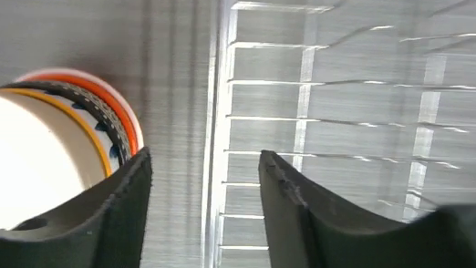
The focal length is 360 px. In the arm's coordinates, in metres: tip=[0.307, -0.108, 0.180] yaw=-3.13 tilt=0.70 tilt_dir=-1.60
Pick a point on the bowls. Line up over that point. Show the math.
Bowls: at (7, 156)
Spot straight below the gripper: (203, 98)
Offset right in the picture ≈ -0.092 m
Offset up in the picture ≈ -0.005 m
Picture right, in the arm's axes = (cos(yaw), sin(yaw)) = (cos(-3.13), sin(-3.13)) = (-1.000, -0.012)
Picture up, in the arm's axes = (-sin(yaw), cos(yaw)) = (0.012, -1.000)
Move = offset right · picture right + offset up · picture up = -0.092 · (-1.000, -0.012) + (-0.005) · (0.012, -1.000) = (0.092, 0.006) m
Goal = tip + move = (0.307, -0.108) + (0.092, 0.006) = (0.399, -0.102) m
Length of the move = √(0.092² + 0.006²) = 0.092 m
Lined up already (within 0.02 m)? 0.092 ≥ 0.02, so no
